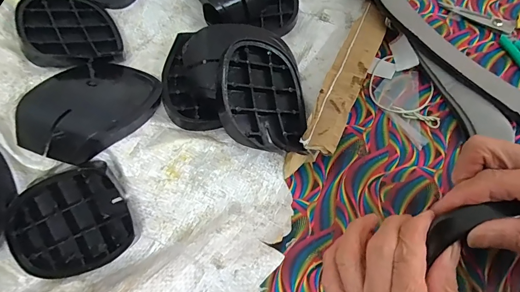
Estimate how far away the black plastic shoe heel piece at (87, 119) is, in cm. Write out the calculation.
Endpoints: (24, 149), (146, 72)
Actual span ≈ 13.5 cm
Span in pixels = √((146 - 24)² + (149 - 72)²) = 144 px
Focal length ≈ 340 px
Distance = focal length · actual span / span in pixels = 340 · 13.5 / 144 = 31.9 cm
